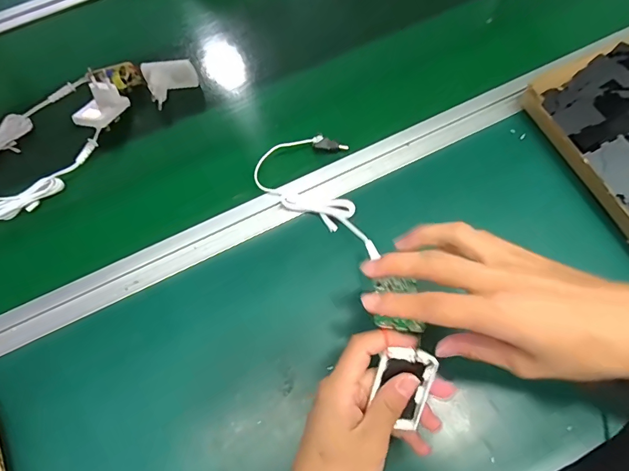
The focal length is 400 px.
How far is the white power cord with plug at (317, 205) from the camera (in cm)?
40.1
